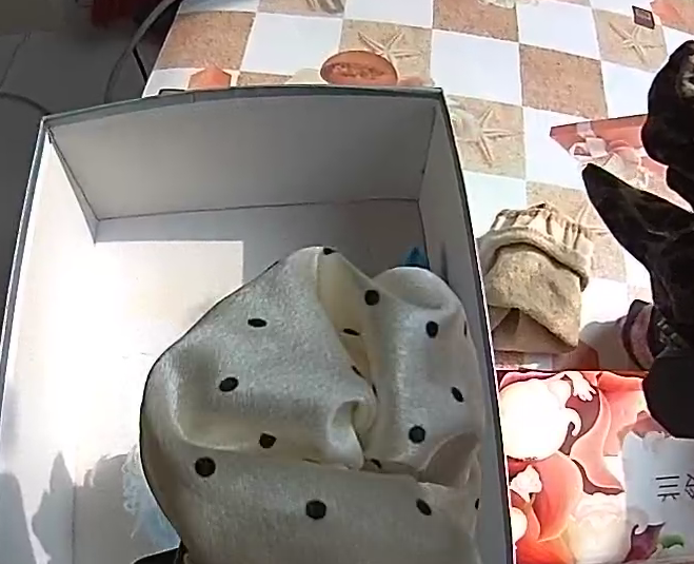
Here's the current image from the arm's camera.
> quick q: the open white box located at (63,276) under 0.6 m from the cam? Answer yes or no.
yes
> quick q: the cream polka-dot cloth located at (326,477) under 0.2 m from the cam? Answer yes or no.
yes
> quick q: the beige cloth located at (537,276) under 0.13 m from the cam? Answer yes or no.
no
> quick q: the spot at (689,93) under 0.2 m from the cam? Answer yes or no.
yes
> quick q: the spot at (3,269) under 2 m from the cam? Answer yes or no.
yes
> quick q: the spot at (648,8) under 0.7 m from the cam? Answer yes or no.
yes
